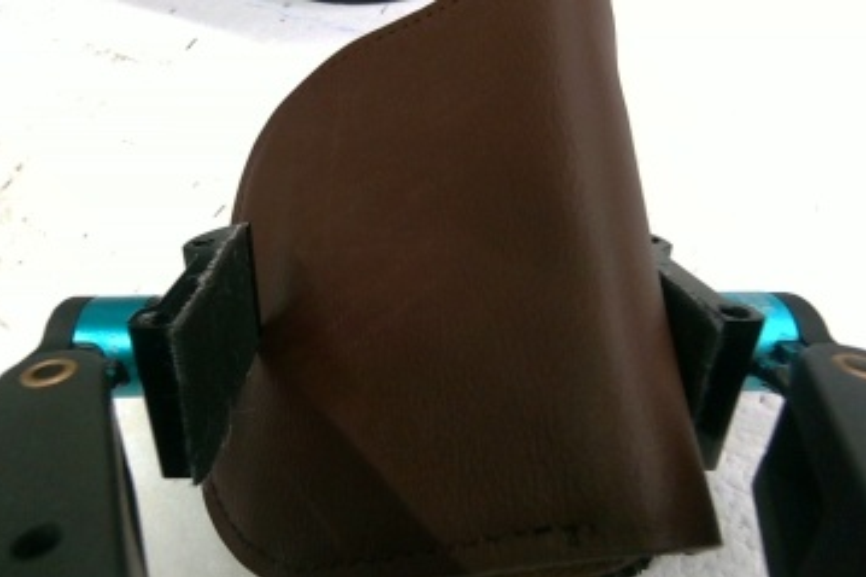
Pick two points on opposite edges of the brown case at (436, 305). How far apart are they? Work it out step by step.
True span ≈ 7.1 cm
Endpoints: (264, 341), (651, 261)
Span in pixels = sqrt((651 - 264)^2 + (341 - 261)^2) = 395 px
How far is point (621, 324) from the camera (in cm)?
7.7
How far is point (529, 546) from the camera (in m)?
0.071
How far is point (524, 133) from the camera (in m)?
0.091
